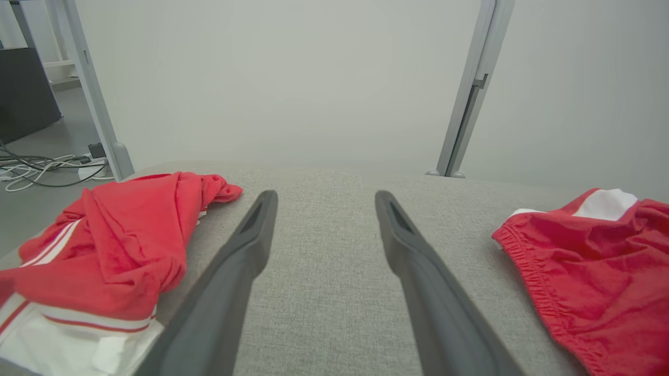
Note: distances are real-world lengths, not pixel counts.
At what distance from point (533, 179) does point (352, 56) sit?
1.981 feet

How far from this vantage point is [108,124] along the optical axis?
75.5 centimetres

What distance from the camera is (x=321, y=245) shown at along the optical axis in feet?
0.857

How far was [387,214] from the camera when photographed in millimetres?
91

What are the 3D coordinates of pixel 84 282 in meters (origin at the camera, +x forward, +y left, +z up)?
(0.168, 0.173, -0.071)

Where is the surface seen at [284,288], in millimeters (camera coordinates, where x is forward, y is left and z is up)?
(216, 42, -91)

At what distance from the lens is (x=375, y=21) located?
0.563 metres

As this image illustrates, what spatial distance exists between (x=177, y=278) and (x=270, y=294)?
72mm

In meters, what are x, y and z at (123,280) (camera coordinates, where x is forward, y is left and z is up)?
(0.159, 0.136, -0.064)

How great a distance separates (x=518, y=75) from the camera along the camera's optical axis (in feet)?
1.922

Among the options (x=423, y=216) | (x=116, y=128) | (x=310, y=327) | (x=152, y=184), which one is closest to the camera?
(x=310, y=327)

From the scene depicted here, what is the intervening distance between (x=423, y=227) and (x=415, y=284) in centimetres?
23.8

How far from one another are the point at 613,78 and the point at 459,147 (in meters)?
0.373

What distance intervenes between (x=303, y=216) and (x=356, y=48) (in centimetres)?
46.5

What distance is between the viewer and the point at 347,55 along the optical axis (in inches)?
23.66

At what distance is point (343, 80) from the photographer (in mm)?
629

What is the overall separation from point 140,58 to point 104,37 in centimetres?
10.3

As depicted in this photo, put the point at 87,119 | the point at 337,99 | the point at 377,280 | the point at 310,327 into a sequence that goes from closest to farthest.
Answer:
the point at 310,327, the point at 377,280, the point at 337,99, the point at 87,119

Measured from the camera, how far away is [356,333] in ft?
0.610

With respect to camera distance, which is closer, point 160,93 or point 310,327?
point 310,327

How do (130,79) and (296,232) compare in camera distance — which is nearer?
(296,232)

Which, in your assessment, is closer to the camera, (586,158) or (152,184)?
(152,184)

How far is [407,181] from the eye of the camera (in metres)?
0.406
